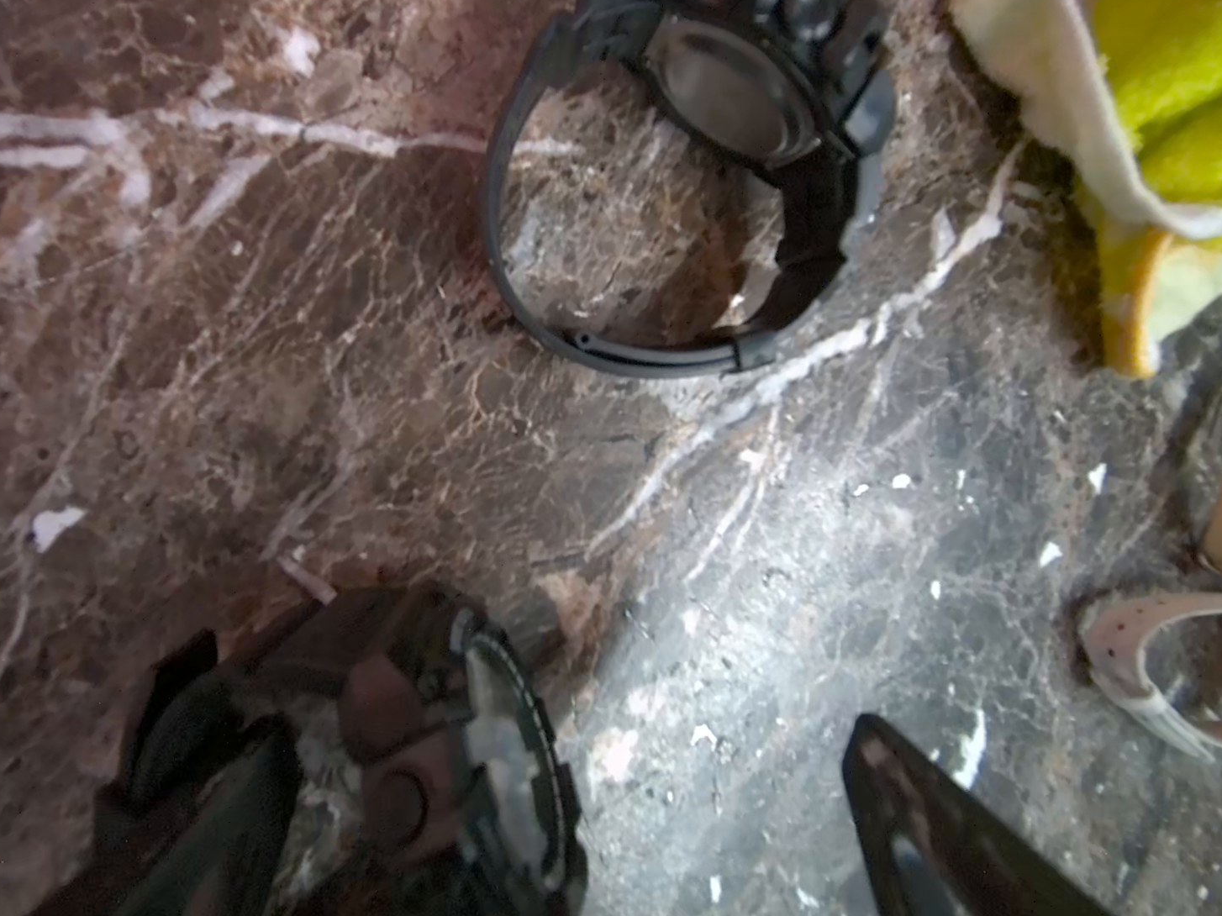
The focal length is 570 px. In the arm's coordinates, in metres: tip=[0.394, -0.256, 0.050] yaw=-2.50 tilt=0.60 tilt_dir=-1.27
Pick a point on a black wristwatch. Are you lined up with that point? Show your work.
Black wristwatch: pixel (734, 24)
Where the gripper would land if lowered vertically: (534, 677)
Error right in the picture ≈ 0.026 m
Error up in the picture ≈ 0.114 m
Picture right, in the arm's axes = (cos(yaw), sin(yaw)) = (cos(-2.50), sin(-2.50)) = (-0.801, -0.598)
Picture up, in the arm's axes = (-sin(yaw), cos(yaw)) = (0.598, -0.801)
Move = error right × picture right + error up × picture up = 0.026 × (-0.801, -0.598) + 0.114 × (0.598, -0.801) = (0.047, -0.107) m
Goal = tip + move = (0.394, -0.256) + (0.047, -0.107) = (0.441, -0.363) m
Length of the move = √(0.047² + (-0.107)²) = 0.117 m
Lined up (within 0.02 m)? 0.117 ≥ 0.02, so no
